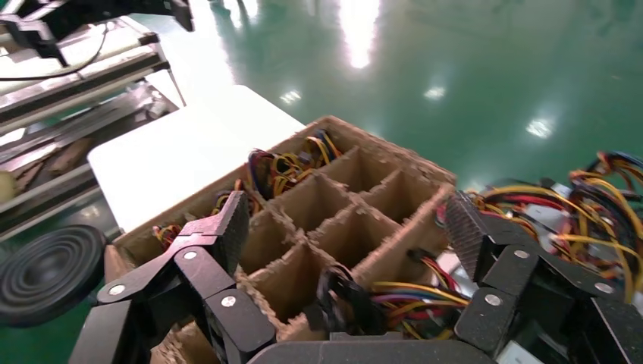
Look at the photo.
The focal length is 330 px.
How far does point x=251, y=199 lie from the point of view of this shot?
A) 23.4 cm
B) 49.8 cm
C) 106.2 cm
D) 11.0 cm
B
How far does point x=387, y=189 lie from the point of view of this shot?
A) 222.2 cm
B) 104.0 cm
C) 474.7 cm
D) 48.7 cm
D
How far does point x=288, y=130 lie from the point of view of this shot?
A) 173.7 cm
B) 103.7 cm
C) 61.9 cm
B
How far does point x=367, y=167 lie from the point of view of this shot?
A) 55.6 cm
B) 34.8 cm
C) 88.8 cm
A
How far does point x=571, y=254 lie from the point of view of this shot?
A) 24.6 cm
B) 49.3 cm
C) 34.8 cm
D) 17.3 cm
C
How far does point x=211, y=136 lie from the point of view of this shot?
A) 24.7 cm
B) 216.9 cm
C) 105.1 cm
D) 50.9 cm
C
